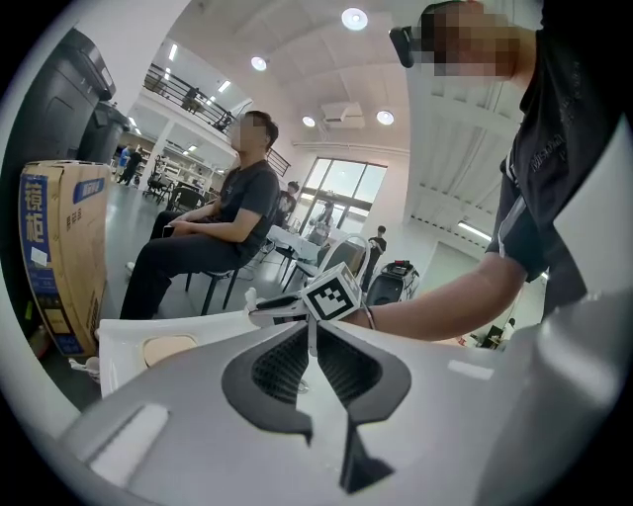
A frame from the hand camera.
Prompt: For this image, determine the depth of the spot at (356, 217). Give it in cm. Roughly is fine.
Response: 518 centimetres

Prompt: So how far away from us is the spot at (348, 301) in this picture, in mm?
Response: 204 millimetres

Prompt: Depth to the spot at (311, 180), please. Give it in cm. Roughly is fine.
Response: 627 centimetres

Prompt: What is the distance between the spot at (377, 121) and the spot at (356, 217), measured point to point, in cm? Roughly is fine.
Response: 368 centimetres

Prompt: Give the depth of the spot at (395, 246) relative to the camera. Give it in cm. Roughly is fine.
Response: 437 centimetres

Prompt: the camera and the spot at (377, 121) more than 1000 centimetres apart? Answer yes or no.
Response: No

